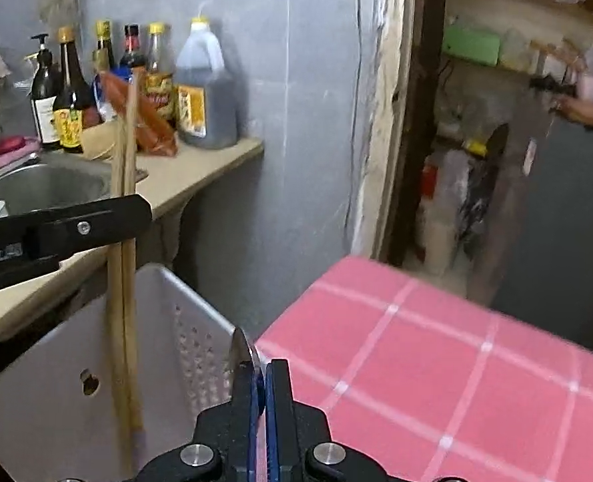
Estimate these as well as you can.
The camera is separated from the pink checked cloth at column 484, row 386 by 324 mm.
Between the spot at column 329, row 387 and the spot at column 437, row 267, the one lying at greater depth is the spot at column 437, row 267.
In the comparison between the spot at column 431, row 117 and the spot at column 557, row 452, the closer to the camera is the spot at column 557, row 452.
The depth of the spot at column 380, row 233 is 845 mm.
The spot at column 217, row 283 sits 1058 mm from the camera.
